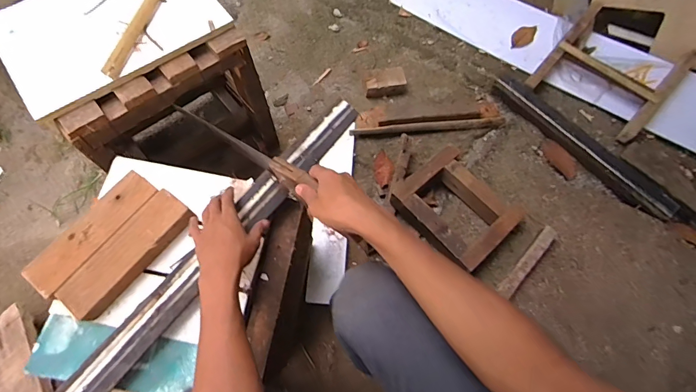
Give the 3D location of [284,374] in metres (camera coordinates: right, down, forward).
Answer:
(-0.138, 0.384, 0.817)

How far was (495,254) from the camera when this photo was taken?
929 millimetres

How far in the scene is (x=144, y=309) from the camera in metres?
0.53

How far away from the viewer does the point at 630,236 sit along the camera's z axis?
36.71 inches

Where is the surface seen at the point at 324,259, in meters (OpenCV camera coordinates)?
(-0.058, 0.154, 0.920)

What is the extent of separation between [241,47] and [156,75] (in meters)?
0.16

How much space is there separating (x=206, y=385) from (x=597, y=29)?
140.2 cm

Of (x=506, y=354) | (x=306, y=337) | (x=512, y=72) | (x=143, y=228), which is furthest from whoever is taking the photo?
(x=512, y=72)

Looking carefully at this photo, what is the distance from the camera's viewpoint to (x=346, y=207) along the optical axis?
42.1cm

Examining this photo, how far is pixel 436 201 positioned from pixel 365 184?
193mm

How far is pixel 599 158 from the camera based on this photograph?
99.5cm

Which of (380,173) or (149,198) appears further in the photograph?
(380,173)

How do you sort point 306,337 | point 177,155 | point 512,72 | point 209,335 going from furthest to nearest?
point 512,72 → point 177,155 → point 306,337 → point 209,335

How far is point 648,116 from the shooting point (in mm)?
1012

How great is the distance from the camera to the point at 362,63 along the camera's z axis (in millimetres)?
1177

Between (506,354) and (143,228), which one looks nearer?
(506,354)

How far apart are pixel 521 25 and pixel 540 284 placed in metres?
0.81

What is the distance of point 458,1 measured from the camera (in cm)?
123.1

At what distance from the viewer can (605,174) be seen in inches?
39.43

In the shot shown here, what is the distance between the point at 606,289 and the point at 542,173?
31.3 centimetres

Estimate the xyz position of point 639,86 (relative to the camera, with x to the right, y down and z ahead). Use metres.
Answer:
(0.777, -0.293, 1.025)

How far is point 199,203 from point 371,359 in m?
0.37

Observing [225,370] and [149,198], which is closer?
[225,370]
